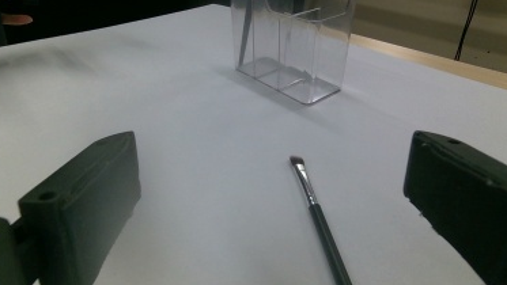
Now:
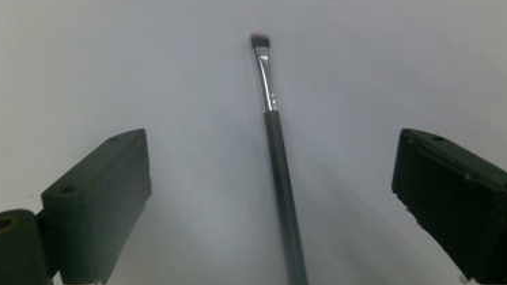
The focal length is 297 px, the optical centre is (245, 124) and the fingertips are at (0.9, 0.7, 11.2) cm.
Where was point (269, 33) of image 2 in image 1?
[303, 157]
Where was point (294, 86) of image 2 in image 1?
[328, 190]
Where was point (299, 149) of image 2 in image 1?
[342, 234]
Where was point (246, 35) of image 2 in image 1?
[286, 158]
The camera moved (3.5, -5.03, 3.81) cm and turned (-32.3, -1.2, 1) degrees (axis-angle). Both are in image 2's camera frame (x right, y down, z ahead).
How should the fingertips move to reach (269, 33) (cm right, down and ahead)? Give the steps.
Same point in image 1: (303, 157)
Lens distortion: small
With the camera's turn undone = (303, 157) rotated by (32.3, 1.2, -1) degrees = (315, -22)
Parallax in y = -22 - 33 = -55 px
Pixels from centre = -22 - 124 = -146 px
Depth = (focal length * move down - pixels from centre * move ahead) / parallax = (297 * (-5.03) - (-146) * 3.81) / (-55) = (-1493.91 - (-556.26)) / (-55) = -937.65 / (-55) = 17.0 cm
Right of the camera = (x - centre x) * depth / focal length = (269 - 245) * 17.0 / 297 = 1.4 cm
Down from the camera = (y - centre y) * depth / focal length = (33 - 124) * 17.0 / 297 = -5.2 cm
Offset = (right, down, depth) - fingertips = (1.4, -5.2, 17.0) - (0.9, 0.7, 11.2) = (0.5, -5.9, 5.8) cm
Between the fingers? no
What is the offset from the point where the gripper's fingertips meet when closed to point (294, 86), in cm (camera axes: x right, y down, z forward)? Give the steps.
Same point in image 1: (328, 190)
Lens distortion: small
With the camera's turn undone = (328, 190) rotated by (32.3, 1.2, -1) degrees = (338, 15)
Parallax in y = 15 - 86 = -71 px
Pixels from centre = 15 - 124 = -109 px
Depth = (focal length * move down - pixels from centre * move ahead) / parallax = (297 * (-5.03) - (-109) * 3.81) / (-71) = (-1493.91 - (-415.29)) / (-71) = -1078.62 / (-71) = 15.2 cm
Right of the camera = (x - centre x) * depth / focal length = (294 - 245) * 15.2 / 297 = 2.5 cm
Down from the camera = (y - centre y) * depth / focal length = (86 - 124) * 15.2 / 297 = -1.9 cm
Offset = (right, down, depth) - fingertips = (2.5, -1.9, 15.2) - (0.9, 0.7, 11.2) = (1.6, -2.6, 4.0) cm
Between the fingers? no
